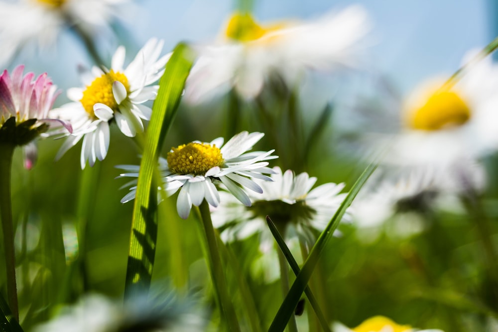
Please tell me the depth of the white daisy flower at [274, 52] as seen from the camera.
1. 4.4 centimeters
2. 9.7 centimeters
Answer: 2.
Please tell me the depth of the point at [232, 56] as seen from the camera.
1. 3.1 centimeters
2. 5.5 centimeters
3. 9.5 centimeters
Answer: 3.
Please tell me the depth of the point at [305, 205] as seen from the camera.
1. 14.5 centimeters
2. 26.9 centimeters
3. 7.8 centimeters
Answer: 3.
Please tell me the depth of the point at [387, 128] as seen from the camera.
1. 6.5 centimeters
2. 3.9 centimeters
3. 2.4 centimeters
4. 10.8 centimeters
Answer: 4.
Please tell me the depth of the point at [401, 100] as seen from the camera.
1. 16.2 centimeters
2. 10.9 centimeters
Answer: 2.
